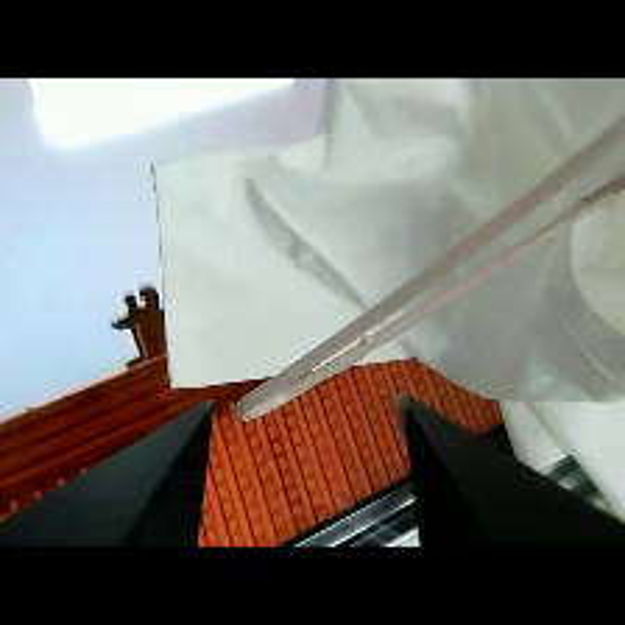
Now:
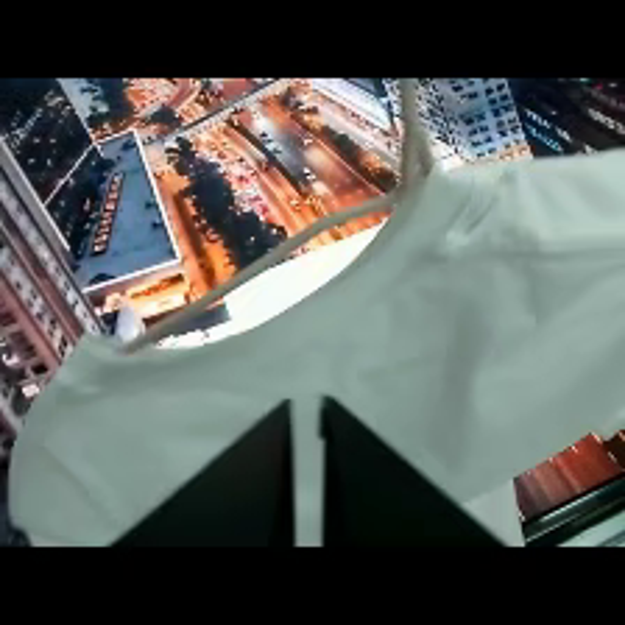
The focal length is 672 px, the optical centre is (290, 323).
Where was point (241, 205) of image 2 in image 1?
out of view
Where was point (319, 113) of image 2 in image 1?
out of view
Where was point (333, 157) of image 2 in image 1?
out of view
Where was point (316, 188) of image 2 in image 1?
out of view
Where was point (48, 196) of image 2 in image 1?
out of view
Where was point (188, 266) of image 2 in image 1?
out of view
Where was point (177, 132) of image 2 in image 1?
out of view
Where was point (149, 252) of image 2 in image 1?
out of view
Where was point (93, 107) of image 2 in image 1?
out of view
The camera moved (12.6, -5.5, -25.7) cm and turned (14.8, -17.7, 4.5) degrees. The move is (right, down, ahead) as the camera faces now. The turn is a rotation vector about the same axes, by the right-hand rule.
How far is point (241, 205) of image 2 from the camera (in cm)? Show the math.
In image 1: out of view, so can't triangulate
Estimated depth ≈ 69.7 cm
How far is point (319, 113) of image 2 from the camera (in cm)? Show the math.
In image 1: out of view, so can't triangulate
Estimated depth ≈ 73.4 cm
